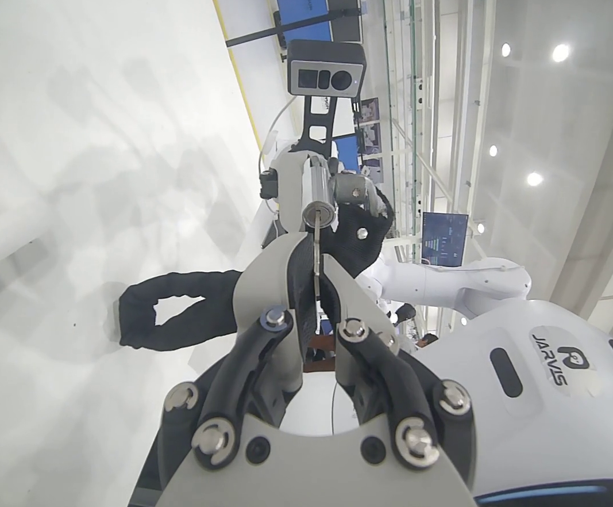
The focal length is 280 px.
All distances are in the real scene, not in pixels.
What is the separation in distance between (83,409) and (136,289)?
0.327 feet

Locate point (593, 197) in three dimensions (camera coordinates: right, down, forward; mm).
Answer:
(3563, -700, 3136)

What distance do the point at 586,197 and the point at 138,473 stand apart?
474.6cm

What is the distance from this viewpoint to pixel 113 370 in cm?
24.0

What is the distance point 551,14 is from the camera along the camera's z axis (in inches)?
115.72

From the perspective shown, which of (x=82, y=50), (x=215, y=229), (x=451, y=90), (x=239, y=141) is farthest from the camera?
(x=451, y=90)

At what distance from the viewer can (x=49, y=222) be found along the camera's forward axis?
20.1cm

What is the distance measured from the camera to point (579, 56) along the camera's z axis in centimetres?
281.0

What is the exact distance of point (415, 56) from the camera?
417.8cm

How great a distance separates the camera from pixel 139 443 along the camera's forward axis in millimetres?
255

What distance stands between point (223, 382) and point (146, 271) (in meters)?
0.267

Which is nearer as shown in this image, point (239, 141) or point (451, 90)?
point (239, 141)

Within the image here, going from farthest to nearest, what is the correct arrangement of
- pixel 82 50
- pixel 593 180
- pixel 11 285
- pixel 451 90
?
pixel 451 90, pixel 593 180, pixel 82 50, pixel 11 285

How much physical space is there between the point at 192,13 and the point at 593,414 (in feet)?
2.565

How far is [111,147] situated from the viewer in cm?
26.5

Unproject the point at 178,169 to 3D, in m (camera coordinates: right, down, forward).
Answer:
(-0.171, -0.112, 0.365)

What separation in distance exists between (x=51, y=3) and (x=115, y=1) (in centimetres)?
9.6

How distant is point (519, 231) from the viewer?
13.852ft

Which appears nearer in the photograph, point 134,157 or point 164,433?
point 164,433

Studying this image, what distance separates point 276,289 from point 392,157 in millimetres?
5675

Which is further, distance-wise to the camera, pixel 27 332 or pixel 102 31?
pixel 102 31

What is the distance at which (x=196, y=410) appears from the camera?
69 millimetres

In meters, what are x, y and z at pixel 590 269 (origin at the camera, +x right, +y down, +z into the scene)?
(3.781, 0.214, 3.380)
